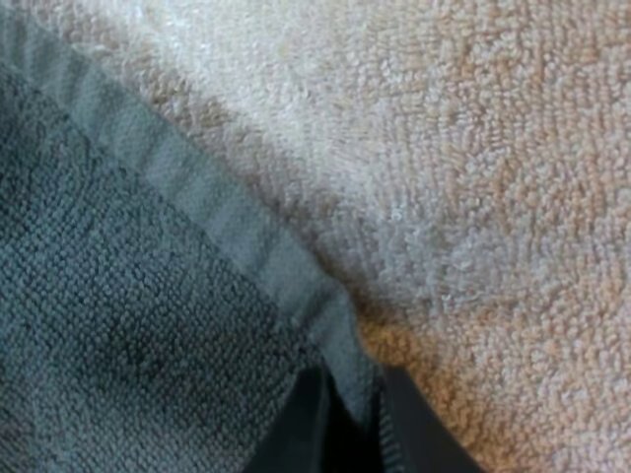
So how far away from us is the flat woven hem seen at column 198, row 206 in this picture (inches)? 5.4 in
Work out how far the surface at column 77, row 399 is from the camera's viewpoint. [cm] 13.8 cm
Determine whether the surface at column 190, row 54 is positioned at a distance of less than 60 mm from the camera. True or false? False
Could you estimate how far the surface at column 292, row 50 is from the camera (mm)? 138 mm
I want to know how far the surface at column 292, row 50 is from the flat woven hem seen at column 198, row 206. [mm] 42 mm
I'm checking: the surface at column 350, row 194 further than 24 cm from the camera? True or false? False
